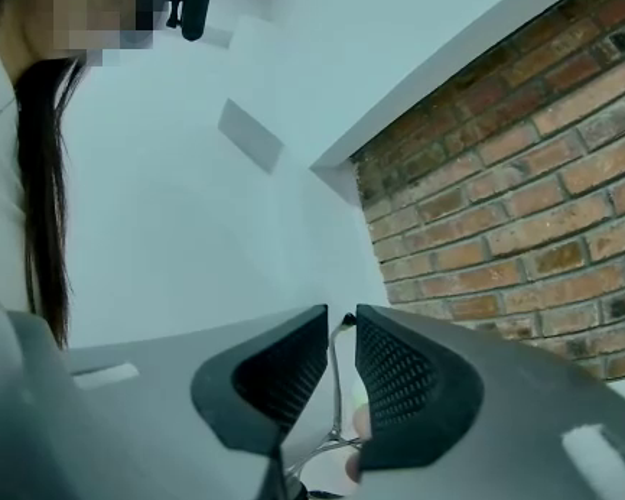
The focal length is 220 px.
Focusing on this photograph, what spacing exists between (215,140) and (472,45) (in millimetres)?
728

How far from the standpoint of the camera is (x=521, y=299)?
1.034ft

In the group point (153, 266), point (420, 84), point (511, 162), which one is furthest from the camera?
point (153, 266)

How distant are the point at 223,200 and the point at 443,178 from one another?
583 mm

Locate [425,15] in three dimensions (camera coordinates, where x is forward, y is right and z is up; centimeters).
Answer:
(23.1, 20.7, 44.7)

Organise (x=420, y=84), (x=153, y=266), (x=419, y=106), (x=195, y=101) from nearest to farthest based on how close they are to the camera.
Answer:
(x=420, y=84), (x=419, y=106), (x=153, y=266), (x=195, y=101)

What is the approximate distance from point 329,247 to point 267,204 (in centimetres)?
22.9

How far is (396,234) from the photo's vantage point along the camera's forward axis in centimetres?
56.2

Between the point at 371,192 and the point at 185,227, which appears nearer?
the point at 185,227

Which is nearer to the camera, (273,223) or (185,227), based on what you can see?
(185,227)

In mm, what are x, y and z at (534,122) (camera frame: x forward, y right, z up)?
(238, 423, 223)

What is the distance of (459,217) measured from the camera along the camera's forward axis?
406 mm

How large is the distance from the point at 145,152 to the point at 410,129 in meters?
0.752

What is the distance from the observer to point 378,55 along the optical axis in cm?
33.6

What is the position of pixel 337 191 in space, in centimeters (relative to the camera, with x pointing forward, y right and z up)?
(63.1, 7.2, 17.3)

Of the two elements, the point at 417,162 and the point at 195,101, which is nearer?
the point at 417,162

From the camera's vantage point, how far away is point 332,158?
57.8 centimetres

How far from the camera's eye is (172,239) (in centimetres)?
52.5

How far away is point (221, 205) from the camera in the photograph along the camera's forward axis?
1.939ft

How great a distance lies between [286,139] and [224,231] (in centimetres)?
31.0

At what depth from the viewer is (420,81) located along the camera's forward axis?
0.326 meters

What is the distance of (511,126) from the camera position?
10.90 inches

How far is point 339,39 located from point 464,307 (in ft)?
2.421
